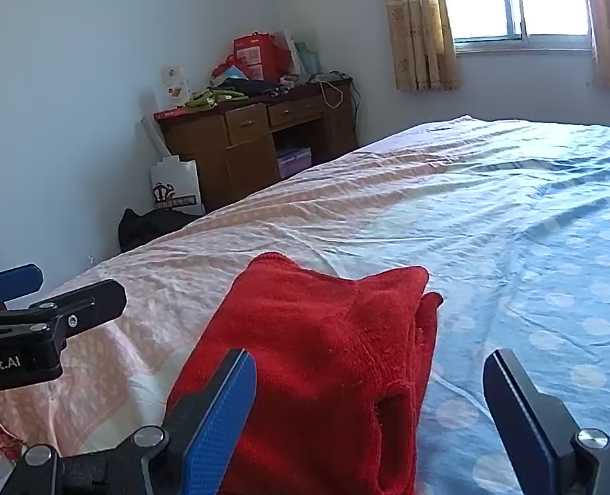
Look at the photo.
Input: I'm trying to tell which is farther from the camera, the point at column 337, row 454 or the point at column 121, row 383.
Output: point at column 121, row 383
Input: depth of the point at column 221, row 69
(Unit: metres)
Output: 2.37
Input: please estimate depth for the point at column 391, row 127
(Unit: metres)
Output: 2.54
